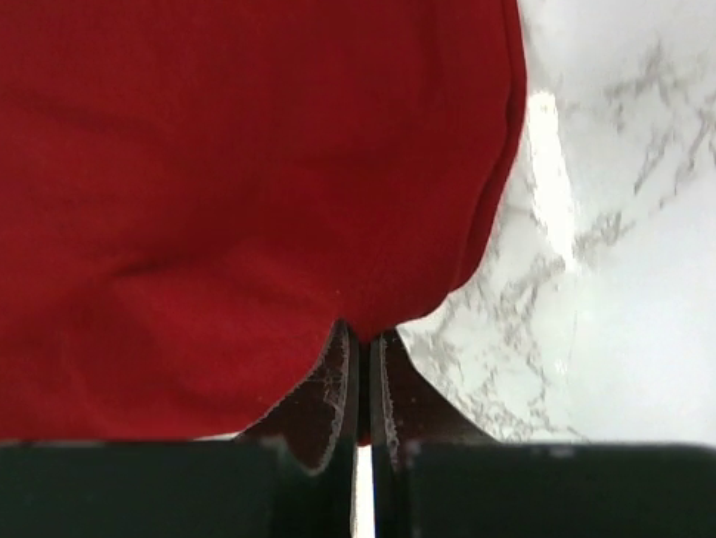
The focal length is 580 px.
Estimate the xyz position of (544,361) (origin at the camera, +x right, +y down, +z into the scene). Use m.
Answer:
(0.082, 0.040, 0.252)

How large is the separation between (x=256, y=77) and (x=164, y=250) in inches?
3.31

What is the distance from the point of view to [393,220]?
22.9cm

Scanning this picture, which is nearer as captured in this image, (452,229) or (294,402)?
(294,402)

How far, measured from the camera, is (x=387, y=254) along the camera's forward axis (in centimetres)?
23.3

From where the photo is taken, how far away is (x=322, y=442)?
7.5 centimetres

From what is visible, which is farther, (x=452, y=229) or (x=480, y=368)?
(x=480, y=368)

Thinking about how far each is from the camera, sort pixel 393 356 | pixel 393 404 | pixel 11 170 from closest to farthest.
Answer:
pixel 393 404 < pixel 393 356 < pixel 11 170

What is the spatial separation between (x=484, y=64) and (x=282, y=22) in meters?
0.076

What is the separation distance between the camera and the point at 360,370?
111 mm

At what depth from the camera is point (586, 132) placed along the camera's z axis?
0.706 feet

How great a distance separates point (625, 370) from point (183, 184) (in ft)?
0.666

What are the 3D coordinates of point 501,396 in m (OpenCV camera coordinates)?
(0.065, 0.058, 0.262)

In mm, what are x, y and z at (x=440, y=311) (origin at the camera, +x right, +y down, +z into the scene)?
(36, 18, 253)

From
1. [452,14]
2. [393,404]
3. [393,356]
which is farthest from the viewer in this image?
[452,14]

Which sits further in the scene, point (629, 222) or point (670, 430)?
point (670, 430)

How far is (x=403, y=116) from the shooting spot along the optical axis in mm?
218

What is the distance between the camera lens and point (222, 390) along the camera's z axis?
0.870ft

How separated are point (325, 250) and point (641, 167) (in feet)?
0.419

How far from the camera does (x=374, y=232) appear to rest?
9.13 inches

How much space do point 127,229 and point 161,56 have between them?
0.073 metres

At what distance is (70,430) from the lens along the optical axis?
28.3cm

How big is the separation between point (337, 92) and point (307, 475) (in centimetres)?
19.4
